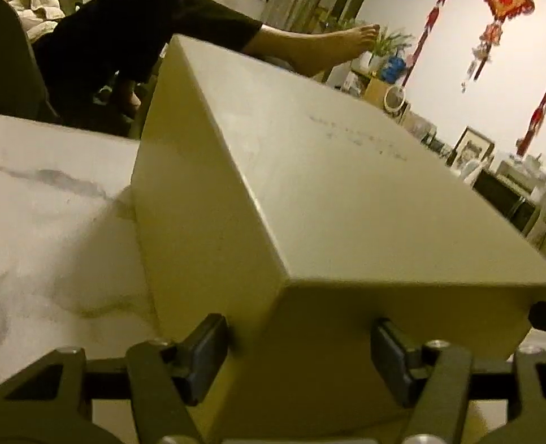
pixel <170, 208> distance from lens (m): 0.237
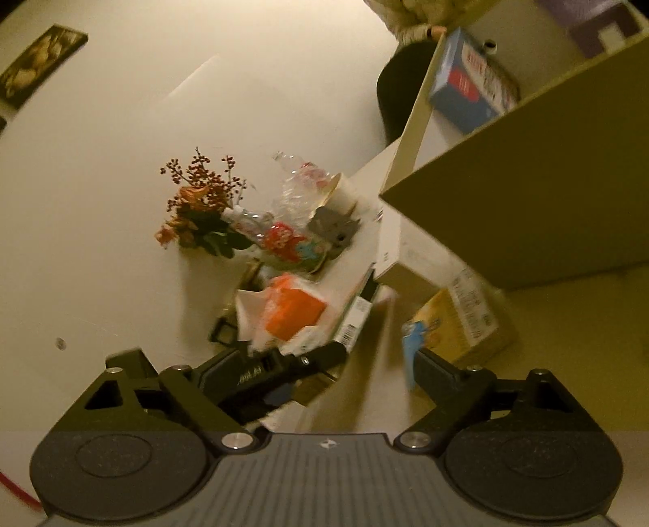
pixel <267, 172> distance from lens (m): 0.854
